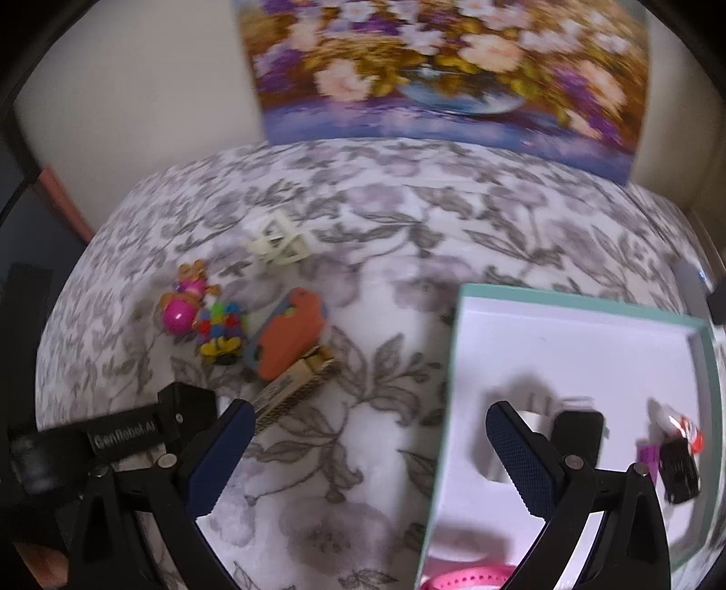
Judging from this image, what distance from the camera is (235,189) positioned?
332 millimetres

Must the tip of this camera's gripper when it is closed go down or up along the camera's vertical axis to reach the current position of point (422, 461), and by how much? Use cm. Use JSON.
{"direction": "down", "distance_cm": 5.0}

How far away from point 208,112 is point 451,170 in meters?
0.498

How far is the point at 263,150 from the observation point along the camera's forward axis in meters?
0.386

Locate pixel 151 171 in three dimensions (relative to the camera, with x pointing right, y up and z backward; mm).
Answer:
(-583, 400, -501)

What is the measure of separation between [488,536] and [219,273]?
317mm

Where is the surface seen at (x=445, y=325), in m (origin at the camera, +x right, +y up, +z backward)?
(0.055, -0.004, -0.193)

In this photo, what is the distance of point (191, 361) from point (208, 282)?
0.086m

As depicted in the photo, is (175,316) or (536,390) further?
(175,316)

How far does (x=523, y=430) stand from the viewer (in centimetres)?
8.1

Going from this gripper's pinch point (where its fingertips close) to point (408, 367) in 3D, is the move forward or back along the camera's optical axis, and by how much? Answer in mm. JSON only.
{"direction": "forward", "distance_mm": 54}

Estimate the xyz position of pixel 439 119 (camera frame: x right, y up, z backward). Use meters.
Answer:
(0.097, 0.273, -0.299)

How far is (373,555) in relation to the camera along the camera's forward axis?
12.6 centimetres

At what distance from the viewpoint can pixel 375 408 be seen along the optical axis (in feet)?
0.568

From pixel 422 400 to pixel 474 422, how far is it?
0.037 metres

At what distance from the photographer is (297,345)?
18.4 centimetres

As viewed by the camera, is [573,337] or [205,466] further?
[573,337]

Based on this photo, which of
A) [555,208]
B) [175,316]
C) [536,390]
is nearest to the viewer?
[536,390]

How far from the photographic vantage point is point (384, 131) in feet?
1.104

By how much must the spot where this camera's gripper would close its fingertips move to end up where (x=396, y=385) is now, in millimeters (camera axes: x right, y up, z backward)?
(18, -7, -49)

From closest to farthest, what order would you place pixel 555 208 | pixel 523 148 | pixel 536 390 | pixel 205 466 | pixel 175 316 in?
pixel 205 466 → pixel 536 390 → pixel 175 316 → pixel 555 208 → pixel 523 148

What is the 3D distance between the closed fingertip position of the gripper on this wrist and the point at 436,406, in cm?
6.0

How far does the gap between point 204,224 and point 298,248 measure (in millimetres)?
168

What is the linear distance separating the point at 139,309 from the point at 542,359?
16.02 inches

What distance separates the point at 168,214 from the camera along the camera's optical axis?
34.8 cm

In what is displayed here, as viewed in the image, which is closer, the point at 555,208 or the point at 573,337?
the point at 573,337

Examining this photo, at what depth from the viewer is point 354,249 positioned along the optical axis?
0.782 feet
